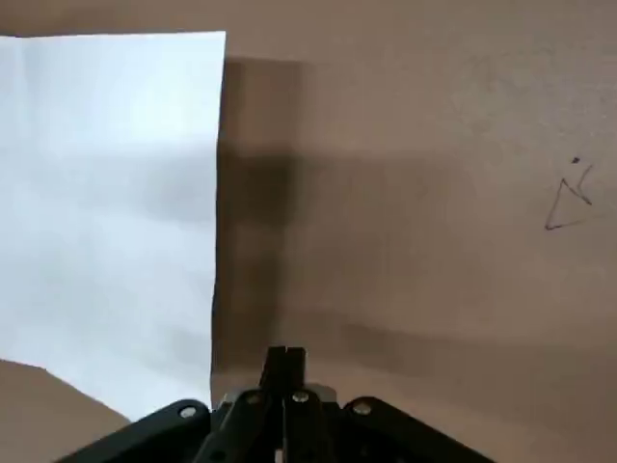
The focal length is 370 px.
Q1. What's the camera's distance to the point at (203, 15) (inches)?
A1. 7.1 in

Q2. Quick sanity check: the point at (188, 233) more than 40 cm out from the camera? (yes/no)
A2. No

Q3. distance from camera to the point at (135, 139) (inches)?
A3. 7.8 in

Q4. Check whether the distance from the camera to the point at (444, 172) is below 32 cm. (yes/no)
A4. Yes

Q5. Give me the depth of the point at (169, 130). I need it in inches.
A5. 7.6 in

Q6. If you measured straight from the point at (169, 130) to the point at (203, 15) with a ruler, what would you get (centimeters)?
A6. 5.8 cm

